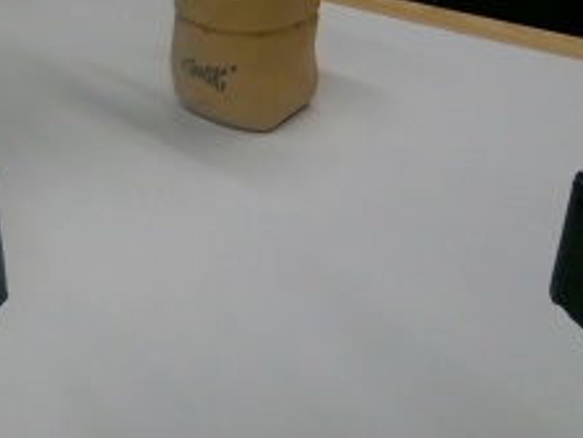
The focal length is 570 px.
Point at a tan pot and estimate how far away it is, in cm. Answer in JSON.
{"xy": [243, 35], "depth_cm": 28.0}
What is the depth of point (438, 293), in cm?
21.2
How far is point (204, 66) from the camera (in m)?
0.301
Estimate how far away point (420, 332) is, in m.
0.198
